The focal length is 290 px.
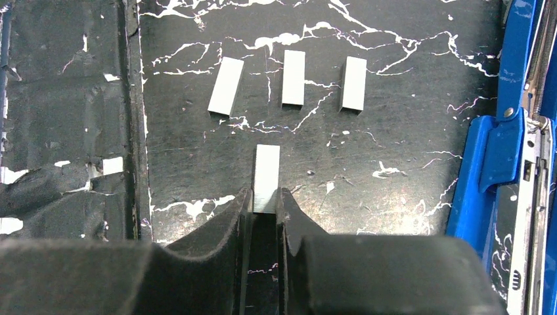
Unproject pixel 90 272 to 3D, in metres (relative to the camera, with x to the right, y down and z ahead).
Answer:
(-0.021, 0.013, 0.031)

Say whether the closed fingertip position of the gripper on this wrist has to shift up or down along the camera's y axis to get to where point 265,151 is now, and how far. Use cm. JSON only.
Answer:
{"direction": "up", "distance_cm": 2.2}

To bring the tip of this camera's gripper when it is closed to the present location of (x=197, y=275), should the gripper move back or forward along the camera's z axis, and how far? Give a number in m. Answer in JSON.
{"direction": "back", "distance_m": 0.098}

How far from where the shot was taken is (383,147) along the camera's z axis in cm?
16.8

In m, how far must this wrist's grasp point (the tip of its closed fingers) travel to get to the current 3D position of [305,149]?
0.036

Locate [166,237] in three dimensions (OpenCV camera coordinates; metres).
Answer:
(-0.057, 0.040, 0.145)

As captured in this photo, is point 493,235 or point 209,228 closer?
point 209,228

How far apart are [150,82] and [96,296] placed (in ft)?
0.516

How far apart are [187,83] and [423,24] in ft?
0.531

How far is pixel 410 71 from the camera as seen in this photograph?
0.183 metres

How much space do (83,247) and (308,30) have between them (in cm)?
18.2

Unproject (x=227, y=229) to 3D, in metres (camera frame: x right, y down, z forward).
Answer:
(-0.016, 0.022, 0.089)

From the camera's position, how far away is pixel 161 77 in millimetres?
166

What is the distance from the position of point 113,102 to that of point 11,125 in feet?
0.174

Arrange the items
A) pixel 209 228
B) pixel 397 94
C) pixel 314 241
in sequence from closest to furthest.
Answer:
pixel 314 241 < pixel 209 228 < pixel 397 94

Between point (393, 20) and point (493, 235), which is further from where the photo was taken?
point (393, 20)

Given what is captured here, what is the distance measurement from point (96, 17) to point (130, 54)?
1.36 inches

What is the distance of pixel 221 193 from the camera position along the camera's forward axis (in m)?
0.153

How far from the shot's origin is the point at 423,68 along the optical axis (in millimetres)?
184

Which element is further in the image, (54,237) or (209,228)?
(54,237)

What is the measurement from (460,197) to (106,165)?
0.198 meters

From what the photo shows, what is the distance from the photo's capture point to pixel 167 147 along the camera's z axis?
156 millimetres

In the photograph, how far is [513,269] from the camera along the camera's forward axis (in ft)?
0.421

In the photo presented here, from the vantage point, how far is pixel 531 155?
146 millimetres

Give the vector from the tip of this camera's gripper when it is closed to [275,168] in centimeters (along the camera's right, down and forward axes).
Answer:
(0.6, -1.3, 0.7)

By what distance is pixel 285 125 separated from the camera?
166 mm

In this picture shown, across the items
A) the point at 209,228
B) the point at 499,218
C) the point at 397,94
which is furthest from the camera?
the point at 397,94
